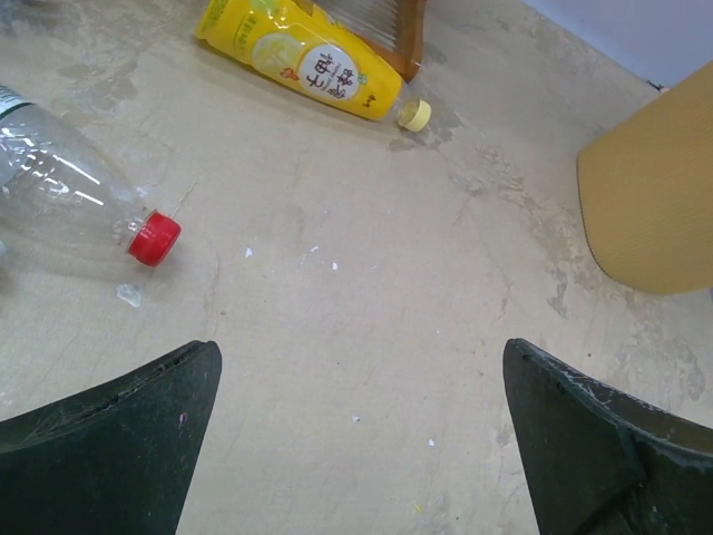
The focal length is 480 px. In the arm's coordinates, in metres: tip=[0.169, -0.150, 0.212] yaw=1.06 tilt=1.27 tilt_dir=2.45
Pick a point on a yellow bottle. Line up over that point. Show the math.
Yellow bottle: pixel (280, 33)
Going straight down, the gripper lands at: (211, 409)
Error right in the picture ≈ 0.000 m
Error up in the picture ≈ 0.270 m
Picture right, in the arm's axes = (cos(yaw), sin(yaw)) = (cos(1.06), sin(1.06)) = (0.489, 0.872)
Picture up, in the arm's axes = (-sin(yaw), cos(yaw)) = (-0.872, 0.489)
Move = error right × picture right + error up × picture up = 0.000 × (0.489, 0.872) + 0.270 × (-0.872, 0.489) = (-0.235, 0.132) m
Goal = tip + move = (0.169, -0.150) + (-0.235, 0.132) = (-0.066, -0.018) m
Distance to move = √((-0.235)² + 0.132²) = 0.270 m
Lined up before the move (within 0.02 m)? 0.270 ≥ 0.02, so no
